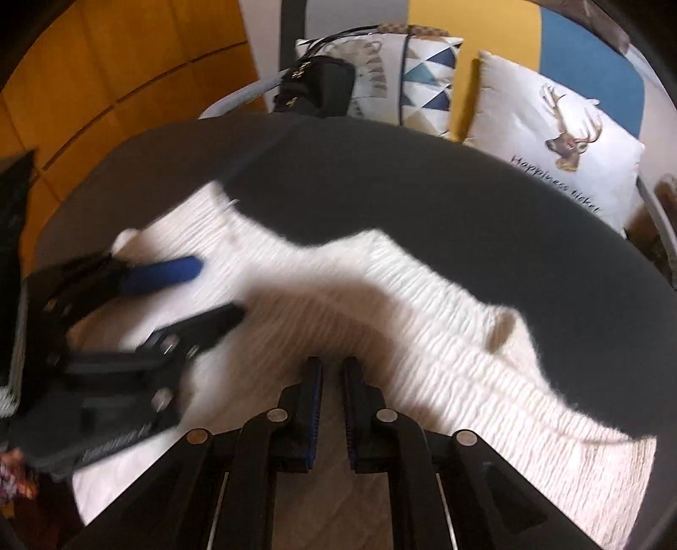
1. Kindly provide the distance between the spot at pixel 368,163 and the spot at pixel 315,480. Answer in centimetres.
26
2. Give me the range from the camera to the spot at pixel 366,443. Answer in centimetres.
7
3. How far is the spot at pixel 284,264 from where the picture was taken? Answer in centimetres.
17
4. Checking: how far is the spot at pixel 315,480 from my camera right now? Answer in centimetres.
10
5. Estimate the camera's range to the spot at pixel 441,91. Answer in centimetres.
45
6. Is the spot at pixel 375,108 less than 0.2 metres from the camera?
No
